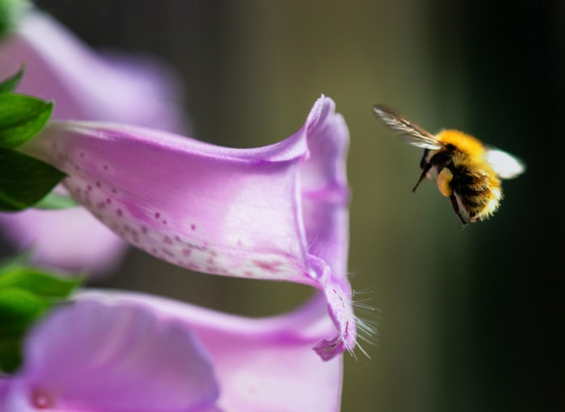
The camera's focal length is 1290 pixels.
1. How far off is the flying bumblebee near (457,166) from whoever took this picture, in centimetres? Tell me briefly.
Estimated at 18.7 centimetres.
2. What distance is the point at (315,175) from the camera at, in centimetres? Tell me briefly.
Somewhere near 15.9 centimetres.
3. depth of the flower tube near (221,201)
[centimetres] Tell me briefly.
14.8 centimetres.
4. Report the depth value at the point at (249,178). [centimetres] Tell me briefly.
About 14.6 centimetres.
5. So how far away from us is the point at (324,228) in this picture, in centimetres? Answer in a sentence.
The point at (324,228) sits about 15.8 centimetres away.
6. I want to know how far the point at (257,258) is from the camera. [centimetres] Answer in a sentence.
I'd say 14.8 centimetres.
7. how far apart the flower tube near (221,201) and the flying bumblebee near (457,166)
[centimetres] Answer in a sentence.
I get 5.1 centimetres.
